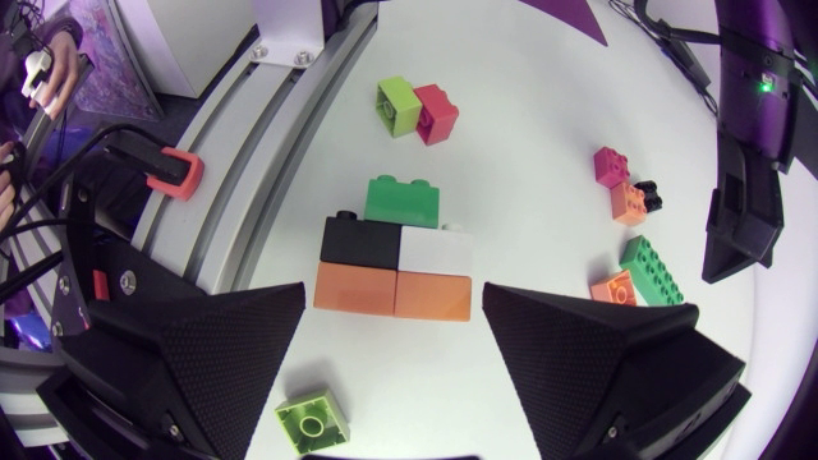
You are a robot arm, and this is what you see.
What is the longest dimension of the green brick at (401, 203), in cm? 3.1 cm
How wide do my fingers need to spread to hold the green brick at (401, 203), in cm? 1.7 cm
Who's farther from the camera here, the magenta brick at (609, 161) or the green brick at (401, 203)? the magenta brick
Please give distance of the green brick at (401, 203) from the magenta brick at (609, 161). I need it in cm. 21.0 cm
